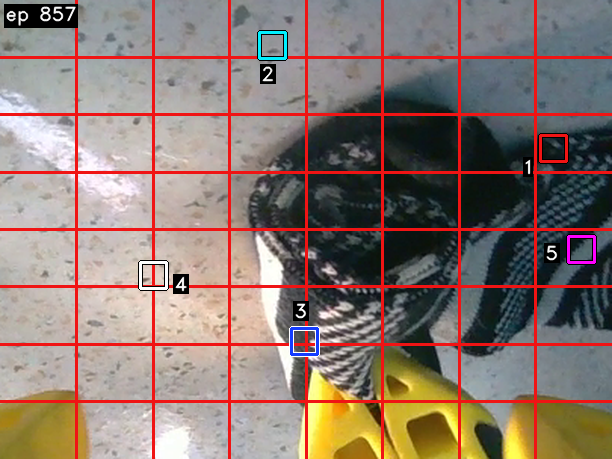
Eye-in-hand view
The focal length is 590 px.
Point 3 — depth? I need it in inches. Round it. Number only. 6
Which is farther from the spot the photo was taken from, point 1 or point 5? point 5
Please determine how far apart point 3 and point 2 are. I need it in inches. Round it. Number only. 3
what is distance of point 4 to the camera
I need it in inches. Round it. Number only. 6
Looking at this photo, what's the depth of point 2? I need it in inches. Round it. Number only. 5
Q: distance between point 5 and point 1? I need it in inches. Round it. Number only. 2
